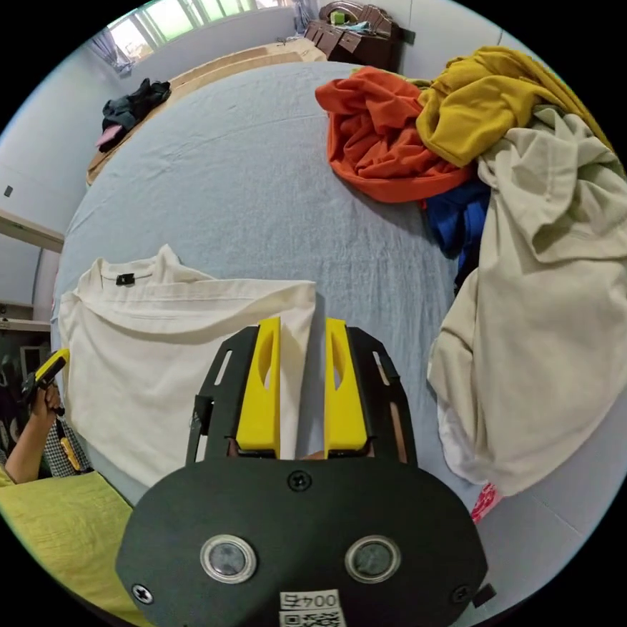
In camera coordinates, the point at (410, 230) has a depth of 289 mm.
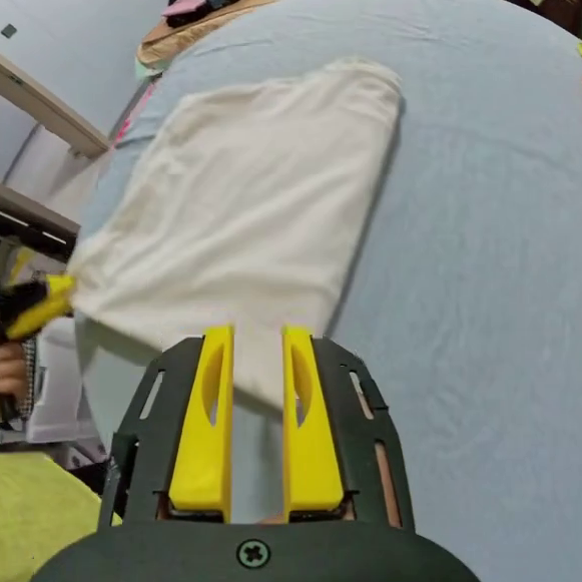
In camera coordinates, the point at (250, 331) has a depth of 293 mm.
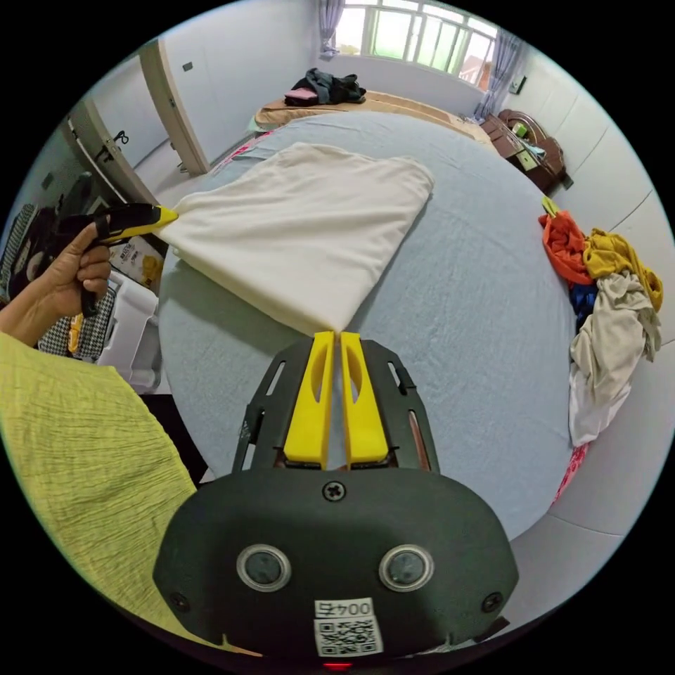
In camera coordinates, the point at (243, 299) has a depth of 274 mm.
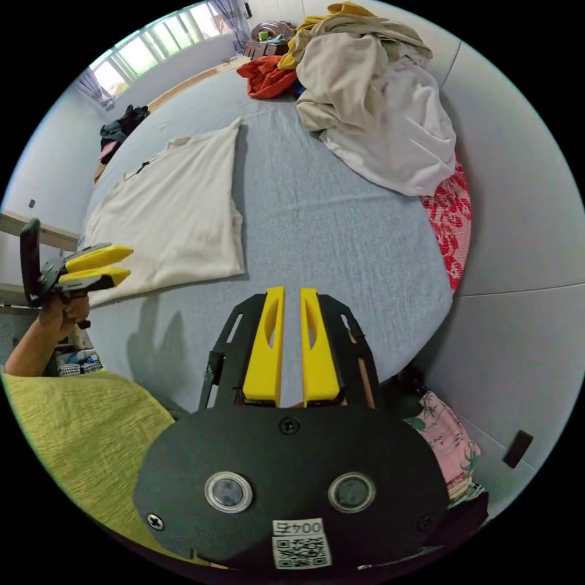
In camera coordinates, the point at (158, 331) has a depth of 316 mm.
